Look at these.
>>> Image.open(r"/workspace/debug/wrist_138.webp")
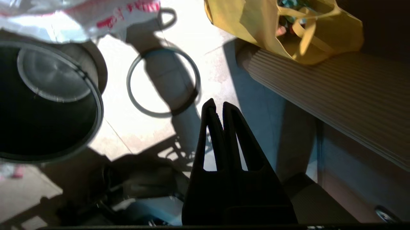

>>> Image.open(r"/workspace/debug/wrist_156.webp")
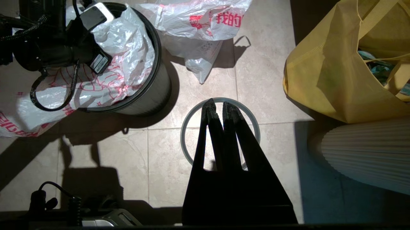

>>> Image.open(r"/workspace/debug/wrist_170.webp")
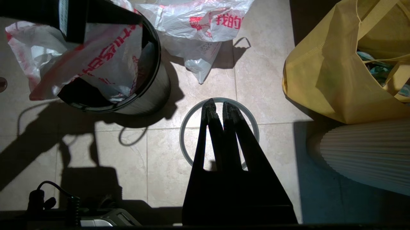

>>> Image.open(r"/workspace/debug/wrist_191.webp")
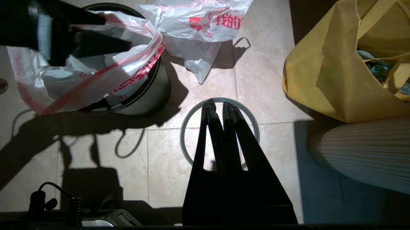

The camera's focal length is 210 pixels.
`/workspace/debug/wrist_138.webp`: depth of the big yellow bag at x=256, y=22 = 516 mm
